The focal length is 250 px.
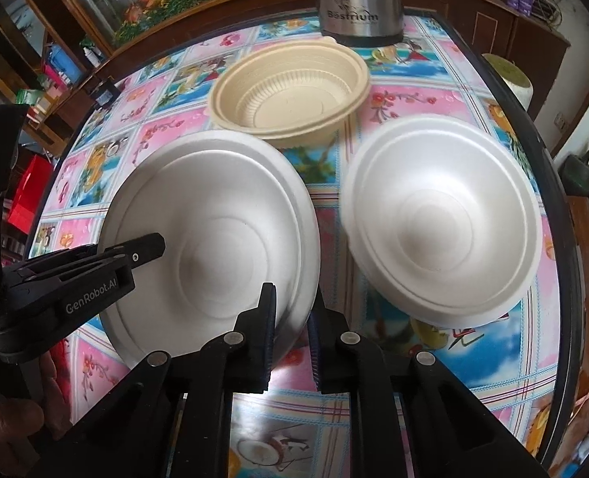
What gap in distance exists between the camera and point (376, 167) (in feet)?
0.46

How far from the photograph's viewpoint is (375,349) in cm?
7.2

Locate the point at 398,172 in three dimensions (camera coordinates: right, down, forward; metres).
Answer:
(0.071, -0.045, 0.154)

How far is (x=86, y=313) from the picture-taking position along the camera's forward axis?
0.07m

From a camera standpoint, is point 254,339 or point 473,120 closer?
point 254,339

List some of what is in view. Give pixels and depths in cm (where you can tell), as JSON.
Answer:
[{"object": "large white foam plate", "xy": [210, 243], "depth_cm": 17.3}, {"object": "steel Bestrium kettle", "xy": [360, 5]}, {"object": "beige plastic bowl", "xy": [292, 89], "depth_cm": 23.7}]

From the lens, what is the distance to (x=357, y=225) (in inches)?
4.81

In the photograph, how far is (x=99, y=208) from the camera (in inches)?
9.74

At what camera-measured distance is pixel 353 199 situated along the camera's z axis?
12.8cm

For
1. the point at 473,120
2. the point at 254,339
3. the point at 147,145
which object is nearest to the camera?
the point at 254,339

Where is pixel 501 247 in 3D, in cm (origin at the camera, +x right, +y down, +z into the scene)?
(13.7, 0.7, 12.2)

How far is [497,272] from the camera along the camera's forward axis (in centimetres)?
11.5

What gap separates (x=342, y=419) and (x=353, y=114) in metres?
0.25

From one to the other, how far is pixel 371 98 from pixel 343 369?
24.0 centimetres

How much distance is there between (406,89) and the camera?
0.21 meters

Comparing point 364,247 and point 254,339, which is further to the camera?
point 364,247

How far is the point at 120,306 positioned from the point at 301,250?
12.5 cm

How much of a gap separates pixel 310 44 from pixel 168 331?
289 millimetres
